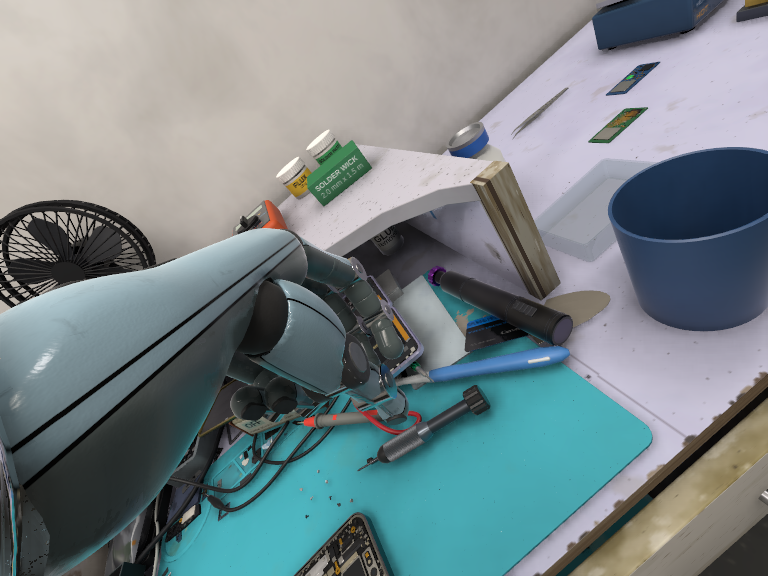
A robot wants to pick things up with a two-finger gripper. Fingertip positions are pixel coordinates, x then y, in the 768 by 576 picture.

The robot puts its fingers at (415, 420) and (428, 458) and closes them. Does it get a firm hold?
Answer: Yes

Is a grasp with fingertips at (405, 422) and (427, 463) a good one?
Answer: Yes

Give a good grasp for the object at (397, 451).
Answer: [[417, 418], [430, 458]]

